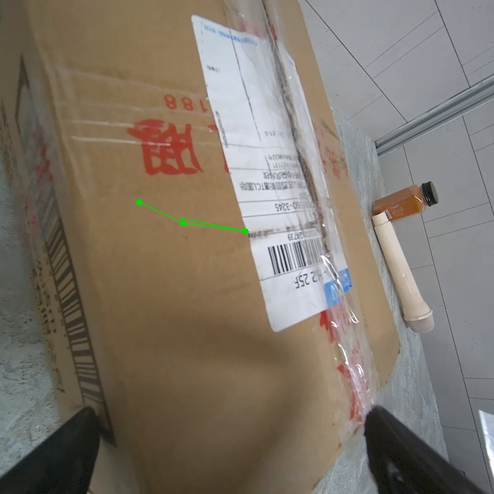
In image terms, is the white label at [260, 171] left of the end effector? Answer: no
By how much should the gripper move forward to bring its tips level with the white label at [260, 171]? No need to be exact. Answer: approx. 6 centimeters
